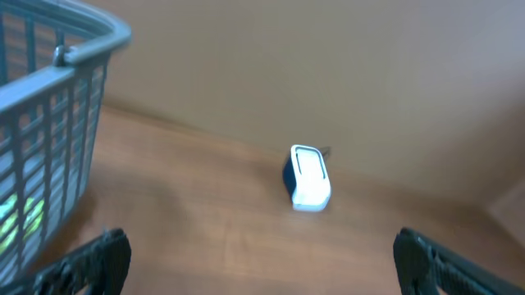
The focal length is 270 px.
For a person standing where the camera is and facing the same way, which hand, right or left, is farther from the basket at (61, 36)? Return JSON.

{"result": "right"}

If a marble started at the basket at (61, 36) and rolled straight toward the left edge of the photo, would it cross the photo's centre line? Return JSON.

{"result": "no"}

